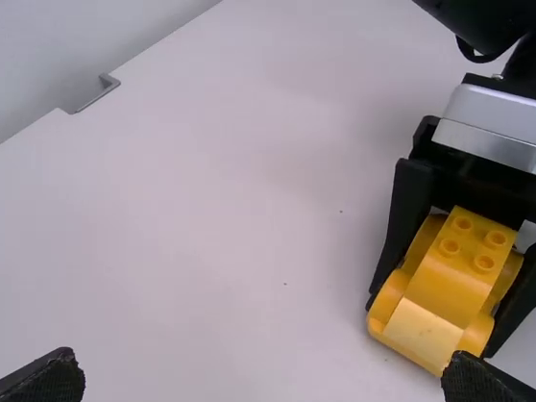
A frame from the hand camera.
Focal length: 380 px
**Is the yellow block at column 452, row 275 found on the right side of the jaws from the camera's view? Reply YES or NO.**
YES

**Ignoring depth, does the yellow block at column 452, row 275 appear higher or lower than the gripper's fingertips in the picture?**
higher

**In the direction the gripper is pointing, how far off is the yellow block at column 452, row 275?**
0.082 metres

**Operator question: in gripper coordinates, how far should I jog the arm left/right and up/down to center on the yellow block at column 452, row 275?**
right: 0.093 metres; down: 0.024 metres

